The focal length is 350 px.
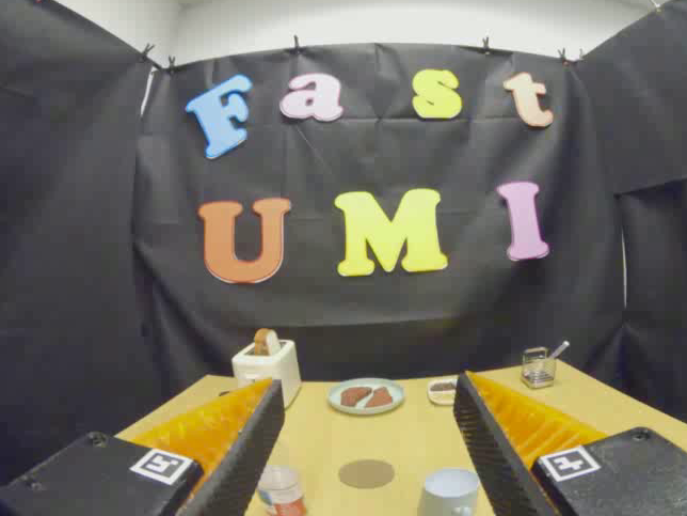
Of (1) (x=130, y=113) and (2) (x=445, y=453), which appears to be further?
(1) (x=130, y=113)

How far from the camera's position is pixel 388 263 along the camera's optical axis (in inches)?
42.60

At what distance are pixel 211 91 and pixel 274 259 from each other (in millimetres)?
798

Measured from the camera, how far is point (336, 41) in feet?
3.95

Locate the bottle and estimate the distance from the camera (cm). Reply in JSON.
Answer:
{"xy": [284, 496], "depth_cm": 34.7}

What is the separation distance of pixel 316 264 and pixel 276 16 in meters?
1.42

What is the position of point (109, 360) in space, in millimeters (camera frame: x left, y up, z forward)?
(746, -374, 881)

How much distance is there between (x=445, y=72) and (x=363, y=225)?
2.557 ft

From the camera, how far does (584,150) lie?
3.540ft

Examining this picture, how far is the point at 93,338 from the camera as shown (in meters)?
0.84

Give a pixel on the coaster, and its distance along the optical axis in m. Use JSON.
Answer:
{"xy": [365, 472], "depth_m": 0.505}

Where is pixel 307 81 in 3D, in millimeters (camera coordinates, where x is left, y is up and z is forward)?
(143, 745, 1141)

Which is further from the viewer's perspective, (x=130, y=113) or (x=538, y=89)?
(x=538, y=89)

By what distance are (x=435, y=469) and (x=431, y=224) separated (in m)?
0.82

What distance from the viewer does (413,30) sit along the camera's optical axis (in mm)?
1232

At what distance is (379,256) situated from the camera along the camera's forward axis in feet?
3.56

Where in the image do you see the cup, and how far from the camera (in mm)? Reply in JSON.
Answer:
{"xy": [451, 498], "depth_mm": 316}

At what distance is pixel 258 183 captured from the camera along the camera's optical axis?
112.0 cm

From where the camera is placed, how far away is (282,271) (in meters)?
1.09

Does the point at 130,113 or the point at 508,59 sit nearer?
the point at 130,113
